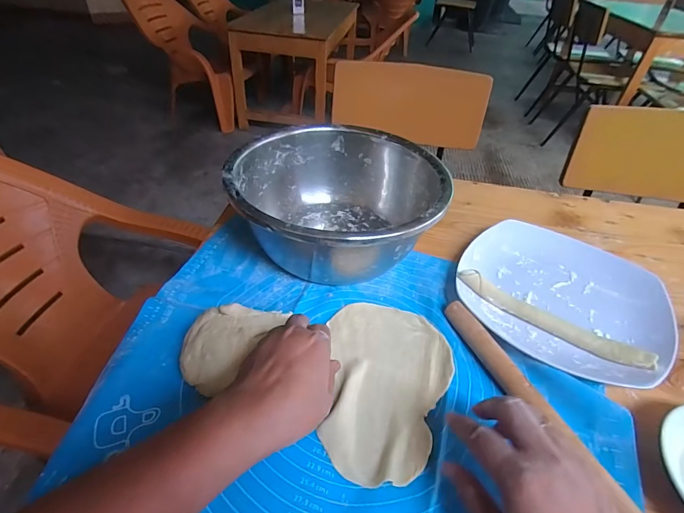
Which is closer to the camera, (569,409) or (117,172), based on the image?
(569,409)

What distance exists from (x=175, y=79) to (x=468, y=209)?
7.579 feet

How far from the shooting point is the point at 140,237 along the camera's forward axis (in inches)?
61.26

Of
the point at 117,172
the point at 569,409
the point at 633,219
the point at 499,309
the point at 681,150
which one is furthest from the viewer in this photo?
the point at 117,172

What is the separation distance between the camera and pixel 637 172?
34.49 inches

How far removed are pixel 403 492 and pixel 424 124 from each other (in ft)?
3.092

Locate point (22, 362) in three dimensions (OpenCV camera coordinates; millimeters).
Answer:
(-665, 220, 793)

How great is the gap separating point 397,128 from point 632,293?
749 millimetres

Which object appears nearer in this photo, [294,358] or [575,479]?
[575,479]

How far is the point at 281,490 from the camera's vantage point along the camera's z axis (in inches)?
11.75

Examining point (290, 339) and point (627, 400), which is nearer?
point (290, 339)

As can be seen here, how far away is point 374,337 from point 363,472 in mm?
135

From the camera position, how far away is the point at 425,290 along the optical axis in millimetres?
464

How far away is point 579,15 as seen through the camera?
208.2cm

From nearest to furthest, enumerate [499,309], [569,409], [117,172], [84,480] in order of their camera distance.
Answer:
[84,480]
[569,409]
[499,309]
[117,172]

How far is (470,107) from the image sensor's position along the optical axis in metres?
0.987

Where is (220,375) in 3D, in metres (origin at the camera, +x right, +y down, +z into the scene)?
(-0.110, 0.108, 0.343)

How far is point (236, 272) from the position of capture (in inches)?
18.72

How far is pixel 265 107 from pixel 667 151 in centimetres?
212.3

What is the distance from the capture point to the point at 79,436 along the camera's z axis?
0.317 meters

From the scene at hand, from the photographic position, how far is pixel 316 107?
208.7 centimetres

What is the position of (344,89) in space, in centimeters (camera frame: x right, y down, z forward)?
(0.7, -44.2, 100.7)

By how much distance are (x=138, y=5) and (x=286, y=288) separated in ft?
8.103
